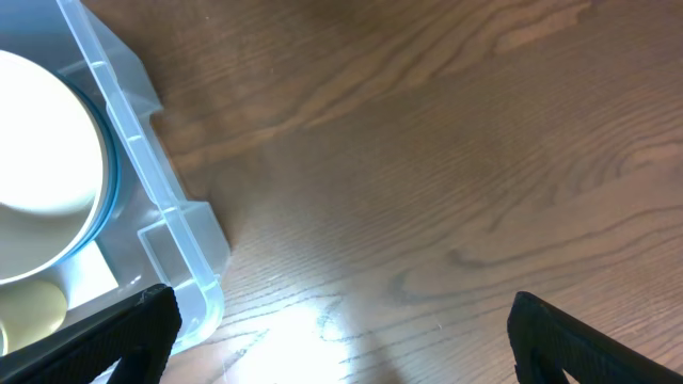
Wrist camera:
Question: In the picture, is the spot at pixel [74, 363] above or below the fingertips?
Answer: below

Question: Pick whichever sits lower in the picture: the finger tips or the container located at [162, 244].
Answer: the finger tips

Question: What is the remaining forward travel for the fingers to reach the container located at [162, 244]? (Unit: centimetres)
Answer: 21.8 centimetres

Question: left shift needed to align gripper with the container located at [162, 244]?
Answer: yes

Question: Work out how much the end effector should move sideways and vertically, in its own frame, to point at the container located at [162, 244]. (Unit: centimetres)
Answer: 17.7 centimetres to the left, 12.1 centimetres down

